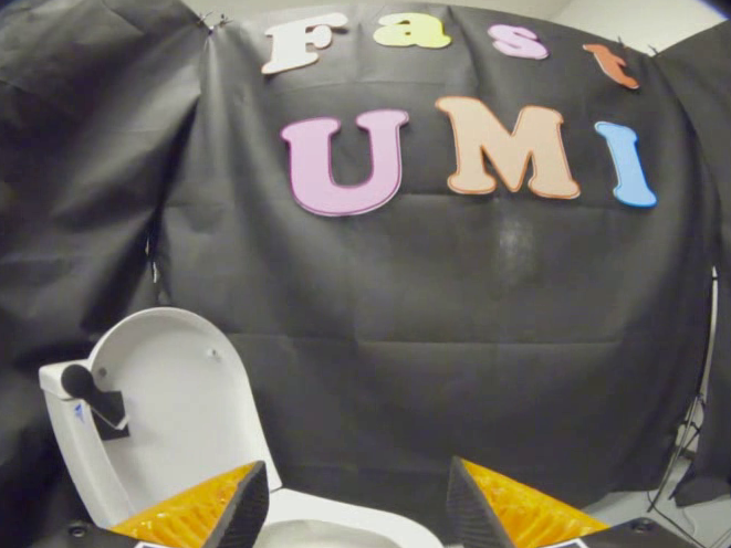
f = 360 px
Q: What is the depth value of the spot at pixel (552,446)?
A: ~72.4 cm.
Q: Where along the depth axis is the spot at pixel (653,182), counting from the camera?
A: ~73.8 cm.
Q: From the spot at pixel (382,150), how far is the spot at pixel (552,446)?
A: ~92.5 cm.
